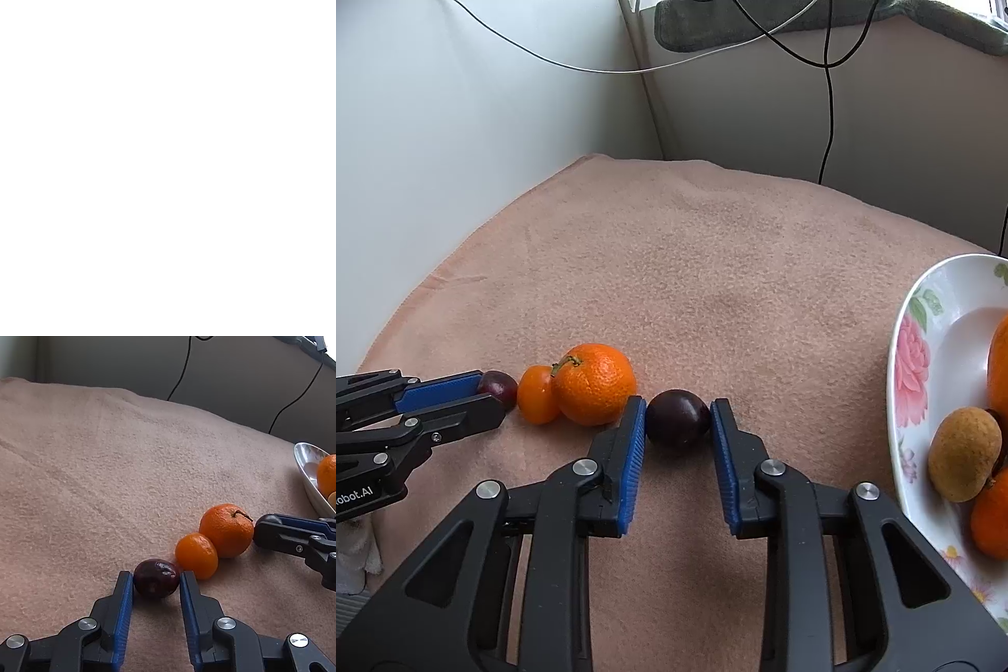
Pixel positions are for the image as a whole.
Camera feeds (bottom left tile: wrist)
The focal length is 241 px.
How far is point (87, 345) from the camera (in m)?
0.333
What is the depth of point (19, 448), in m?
0.170
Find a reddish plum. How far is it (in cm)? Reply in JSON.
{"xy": [156, 579], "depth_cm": 11.8}
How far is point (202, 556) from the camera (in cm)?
13.5
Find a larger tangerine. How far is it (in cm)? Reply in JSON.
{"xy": [226, 530], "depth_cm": 14.3}
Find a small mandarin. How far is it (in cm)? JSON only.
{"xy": [196, 556], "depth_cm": 13.5}
